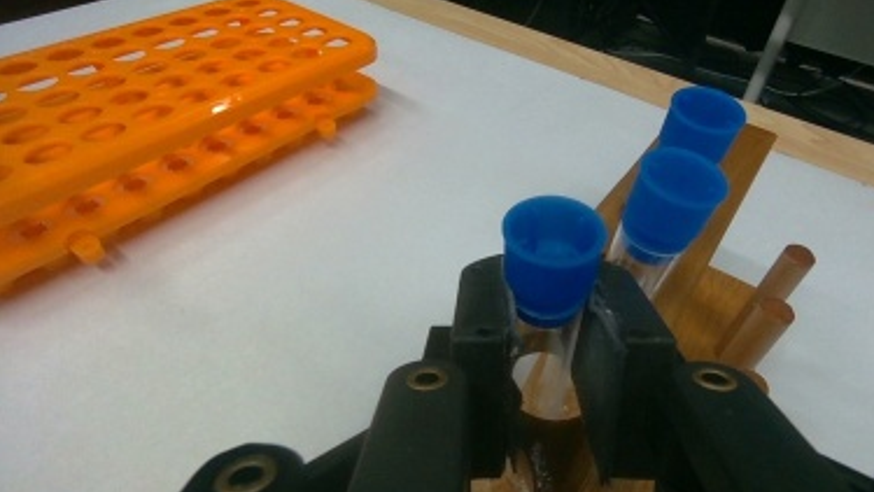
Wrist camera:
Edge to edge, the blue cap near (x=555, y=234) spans 1.4 cm.
